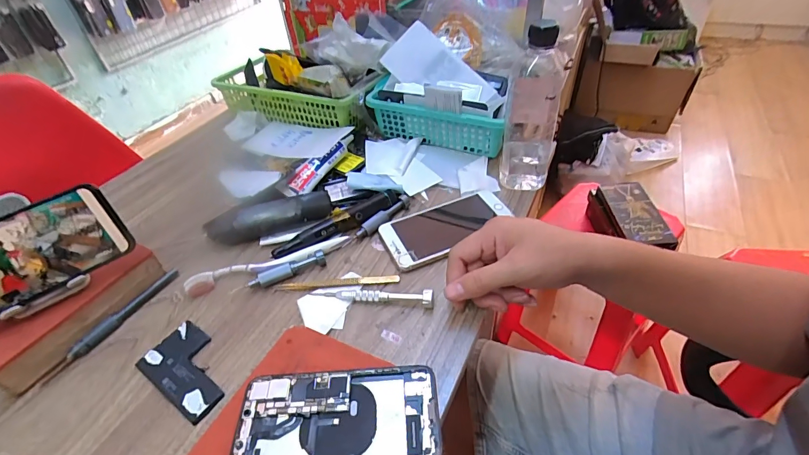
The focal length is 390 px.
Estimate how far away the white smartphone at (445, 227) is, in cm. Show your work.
Edges: (386, 251), (505, 205)
True size parallel to the image plane ≈ 15.0 cm
Size in the image = √((505 - 386)² + (251 - 205)²) = 128 px
Distance = focal length · true size / size in the image = 390 · 15.0 / 128 = 45.7 cm
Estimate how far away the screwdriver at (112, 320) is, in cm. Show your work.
Edges: (60, 369), (178, 270)
True size parallel to the image plane ≈ 15.7 cm
Size in the image = √((178 - 60)² + (369 - 270)²) = 154 px
Distance = focal length · true size / size in the image = 390 · 15.7 / 154 = 39.8 cm
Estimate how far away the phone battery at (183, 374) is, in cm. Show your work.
Edges: (162, 340), (219, 401)
True size parallel to the image plane ≈ 7.6 cm
Size in the image = √((219 - 162)² + (401 - 340)²) = 83 px
Distance = focal length · true size / size in the image = 390 · 7.6 / 83 = 35.7 cm
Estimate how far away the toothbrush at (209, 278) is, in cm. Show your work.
Edges: (184, 291), (350, 236)
True size parallel to the image plane ≈ 19.4 cm
Size in the image = √((350 - 184)² + (291 - 236)²) = 175 px
Distance = focal length · true size / size in the image = 390 · 19.4 / 175 = 43.2 cm
